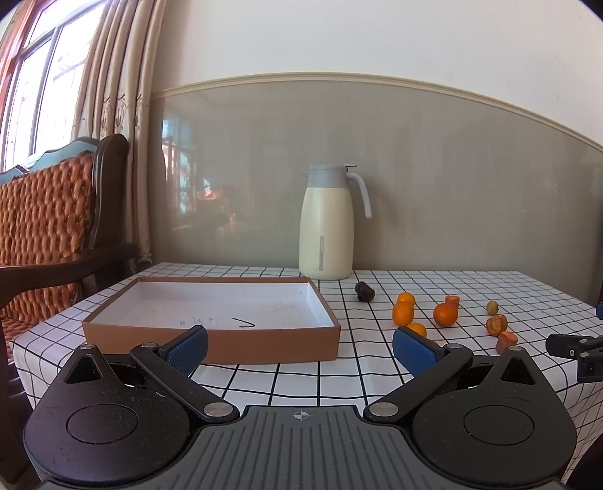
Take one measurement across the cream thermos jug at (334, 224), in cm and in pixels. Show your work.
True span ~ 27.0 cm
Opposite edges: (329, 279), (341, 165)
Apparent span = sqrt((341 - 329)**2 + (279 - 165)**2) = 115 px
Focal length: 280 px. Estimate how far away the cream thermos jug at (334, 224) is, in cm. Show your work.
Depth = focal length * true span / apparent span = 280 * 27.0 / 115 = 65.7 cm
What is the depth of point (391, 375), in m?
0.294
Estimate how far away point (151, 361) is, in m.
0.079
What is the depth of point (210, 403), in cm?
6.3
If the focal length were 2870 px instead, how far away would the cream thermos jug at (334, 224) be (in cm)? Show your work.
Depth = focal length * true span / apparent span = 2870 * 27.0 / 115 = 673.8 cm
